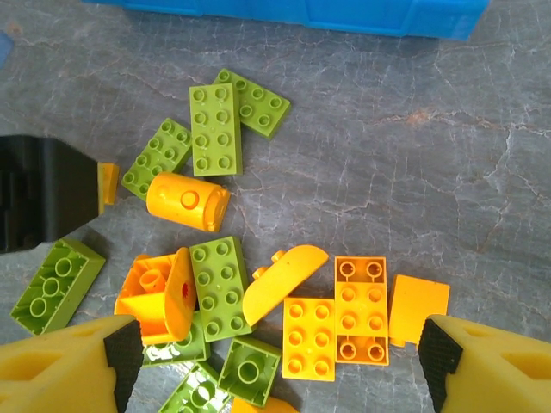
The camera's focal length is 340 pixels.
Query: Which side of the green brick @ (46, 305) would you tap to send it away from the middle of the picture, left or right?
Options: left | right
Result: right
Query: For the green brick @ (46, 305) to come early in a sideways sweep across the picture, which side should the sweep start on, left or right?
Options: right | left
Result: left
